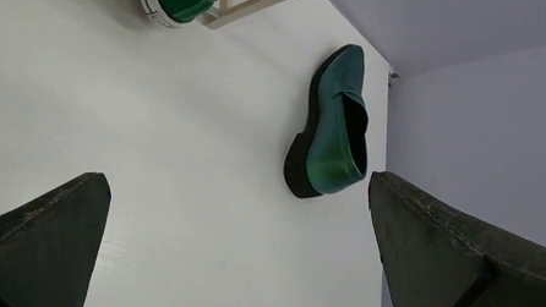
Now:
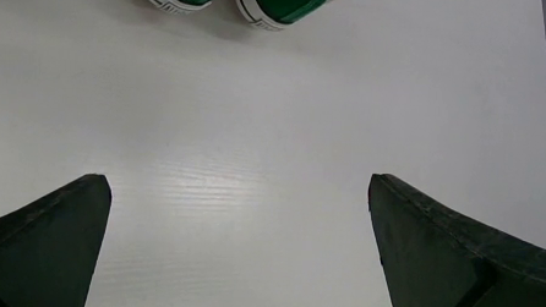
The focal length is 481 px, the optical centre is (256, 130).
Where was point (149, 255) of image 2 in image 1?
[14, 175]
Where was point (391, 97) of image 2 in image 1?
[253, 119]
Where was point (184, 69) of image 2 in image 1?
[83, 35]
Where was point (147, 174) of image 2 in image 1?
[29, 107]
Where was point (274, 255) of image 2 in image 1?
[127, 213]
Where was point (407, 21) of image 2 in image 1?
[277, 66]
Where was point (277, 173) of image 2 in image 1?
[144, 145]
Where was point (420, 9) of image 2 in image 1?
[290, 61]
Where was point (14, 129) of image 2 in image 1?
out of view
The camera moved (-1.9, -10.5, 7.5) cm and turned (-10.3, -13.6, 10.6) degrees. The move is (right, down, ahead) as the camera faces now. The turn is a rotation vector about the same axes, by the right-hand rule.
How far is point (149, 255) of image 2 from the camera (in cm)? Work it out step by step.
Match in image 1: (14, 175)
Lens distortion: small
Corrected for the turn = (14, 175) rotated by (10.3, 13.6, -10.6) degrees = (148, 118)
Disparity in y = 118 - 255 = -137 px
Pixels from centre = 118 - 130 = -12 px
Depth = (focal length * move down - pixels from centre * move ahead) / disparity = (481 * (-10.5) - (-12) * 7.5) / (-137) = (-5050.5 - (-90)) / (-137) = -4960.5 / (-137) = 36.2 cm
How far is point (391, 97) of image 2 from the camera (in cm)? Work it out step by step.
Match in image 1: (253, 119)
Lens distortion: small
Corrected for the turn = (253, 119) rotated by (10.3, 13.6, -10.6) degrees = (360, 20)
Disparity in y = 20 - 97 = -77 px
Pixels from centre = 20 - 130 = -110 px
Depth = (focal length * move down - pixels from centre * move ahead) / disparity = (481 * (-10.5) - (-110) * 7.5) / (-77) = (-5050.5 - (-825)) / (-77) = -4225.5 / (-77) = 54.9 cm
